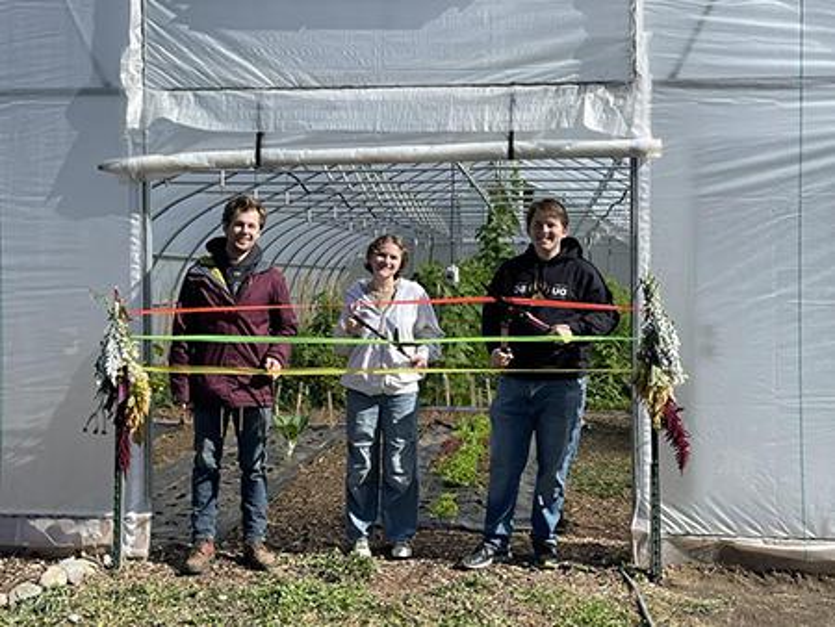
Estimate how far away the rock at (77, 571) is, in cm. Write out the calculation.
Edges: (60, 565), (95, 565)
Actual span: about 16.9 cm
Apparent span = 95 - 60 = 35 px
Focal length: about 1030 px
Distance = focal length * actual span / apparent span = 1030 * 16.9 / 35 = 497.3 cm
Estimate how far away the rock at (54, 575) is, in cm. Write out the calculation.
Edges: (39, 578), (67, 578)
Actual span: about 13.2 cm
Apparent span = 67 - 39 = 28 px
Distance = focal length * actual span / apparent span = 1030 * 13.2 / 28 = 485.6 cm
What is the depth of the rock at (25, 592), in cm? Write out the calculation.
Edges: (8, 600), (42, 588)
Actual span: about 16.4 cm
Apparent span = sqrt((42 - 8)^2 + (600 - 588)^2) = 36 px
Distance = focal length * actual span / apparent span = 1030 * 16.4 / 36 = 469.2 cm
